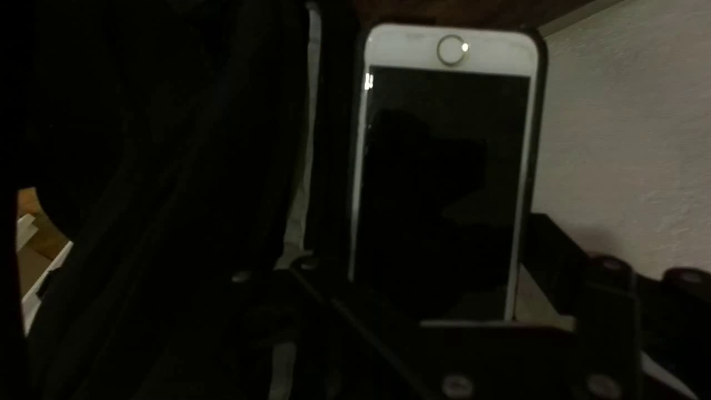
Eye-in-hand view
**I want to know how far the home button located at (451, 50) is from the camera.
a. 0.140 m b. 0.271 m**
a

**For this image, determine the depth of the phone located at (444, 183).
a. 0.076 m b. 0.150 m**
b

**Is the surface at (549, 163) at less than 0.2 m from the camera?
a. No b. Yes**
a

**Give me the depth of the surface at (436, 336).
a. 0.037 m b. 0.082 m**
b

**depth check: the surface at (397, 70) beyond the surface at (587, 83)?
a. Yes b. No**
b

